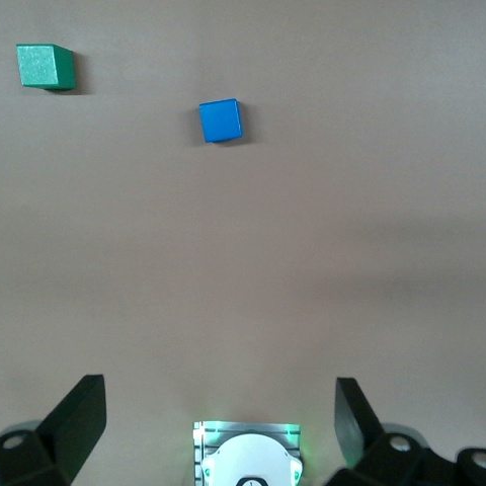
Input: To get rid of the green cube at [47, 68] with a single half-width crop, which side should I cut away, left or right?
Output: left
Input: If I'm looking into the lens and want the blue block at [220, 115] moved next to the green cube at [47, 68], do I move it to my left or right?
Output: right
